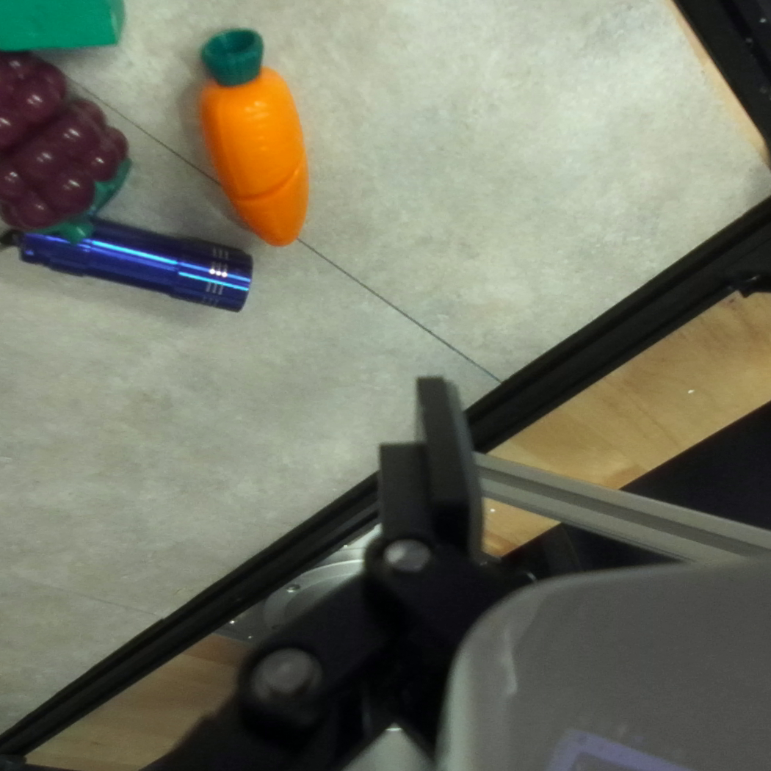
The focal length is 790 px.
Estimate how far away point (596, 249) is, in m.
0.366
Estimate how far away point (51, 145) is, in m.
0.252
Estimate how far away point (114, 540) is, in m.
0.479
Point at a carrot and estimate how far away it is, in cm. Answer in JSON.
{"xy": [251, 124], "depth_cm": 26.5}
